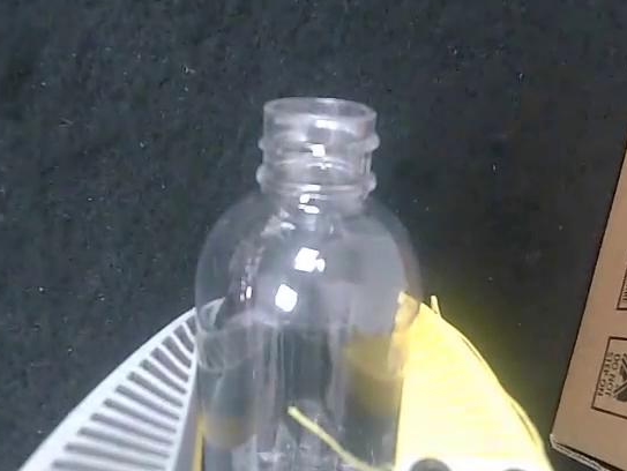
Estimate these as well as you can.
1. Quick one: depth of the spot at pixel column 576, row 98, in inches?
7.2in.
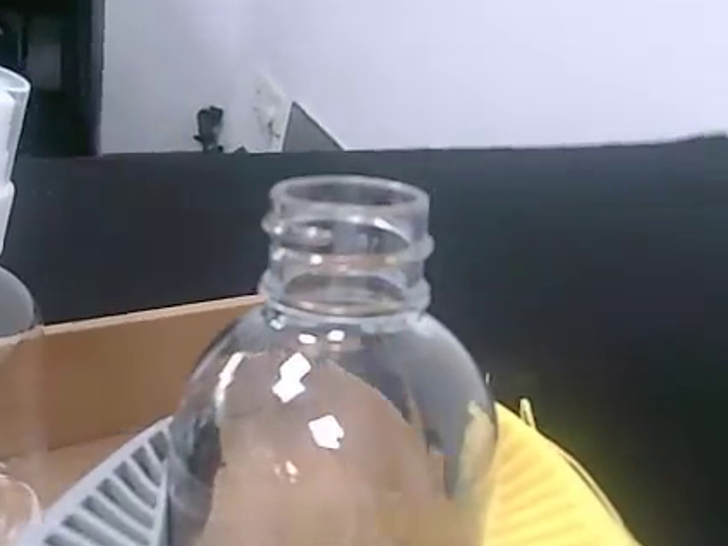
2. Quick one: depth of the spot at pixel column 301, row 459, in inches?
3.6in.
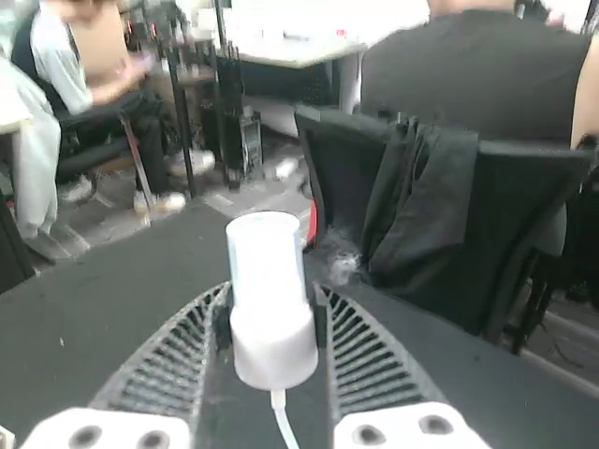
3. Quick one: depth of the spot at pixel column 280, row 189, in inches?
90.2in.
